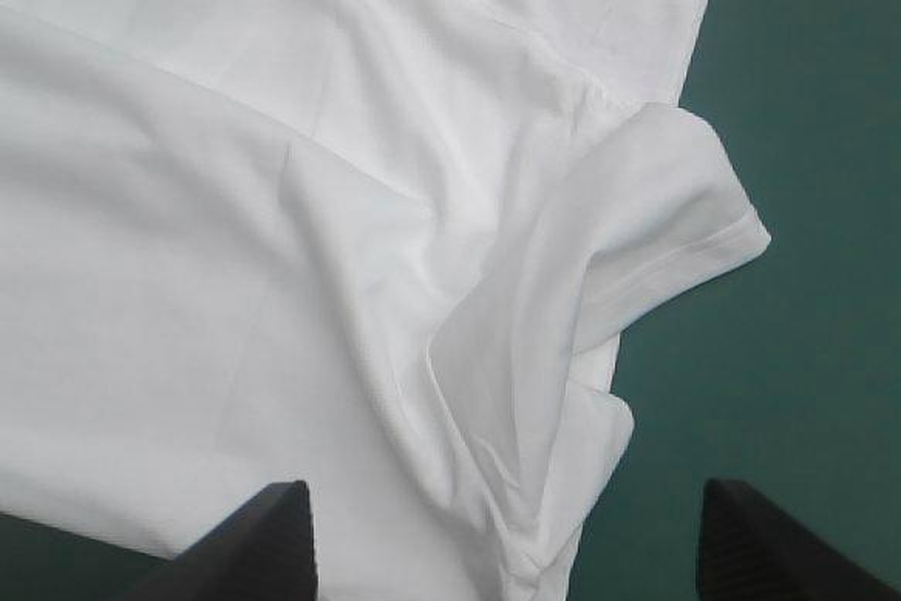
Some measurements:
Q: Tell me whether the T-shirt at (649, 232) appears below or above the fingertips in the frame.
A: above
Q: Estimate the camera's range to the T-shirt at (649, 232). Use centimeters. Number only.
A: 30.0
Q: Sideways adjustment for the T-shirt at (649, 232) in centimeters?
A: right by 6.0
